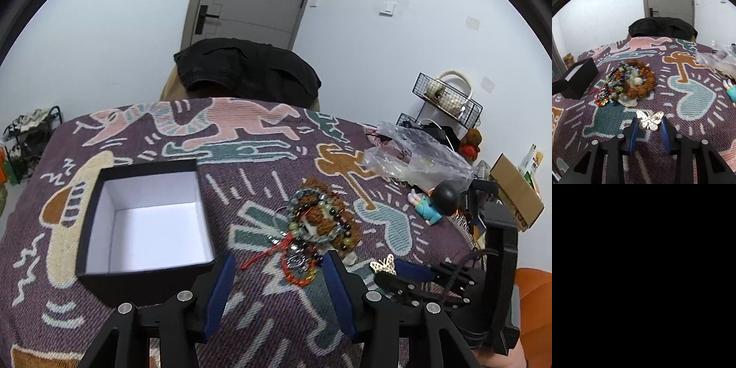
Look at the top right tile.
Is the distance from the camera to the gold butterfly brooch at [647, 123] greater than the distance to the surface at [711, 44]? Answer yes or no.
No

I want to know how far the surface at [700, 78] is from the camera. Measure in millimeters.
About 183 millimeters

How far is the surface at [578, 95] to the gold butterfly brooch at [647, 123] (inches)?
About 7.3 inches

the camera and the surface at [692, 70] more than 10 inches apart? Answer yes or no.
No

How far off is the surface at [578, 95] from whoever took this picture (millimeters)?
About 177 millimeters

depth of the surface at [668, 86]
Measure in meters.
About 0.175 meters

